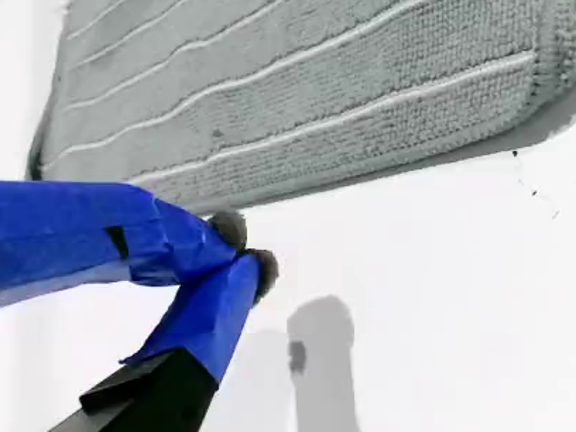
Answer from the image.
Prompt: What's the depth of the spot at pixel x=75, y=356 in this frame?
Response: About 23.5 cm.

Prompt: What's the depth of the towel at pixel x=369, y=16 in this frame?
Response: About 15.9 cm.

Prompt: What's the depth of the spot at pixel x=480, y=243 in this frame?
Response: About 12.9 cm.

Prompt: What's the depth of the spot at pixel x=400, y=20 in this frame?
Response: About 15.0 cm.

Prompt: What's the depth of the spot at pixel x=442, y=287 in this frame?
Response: About 13.3 cm.

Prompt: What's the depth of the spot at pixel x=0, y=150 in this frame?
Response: About 36.5 cm.

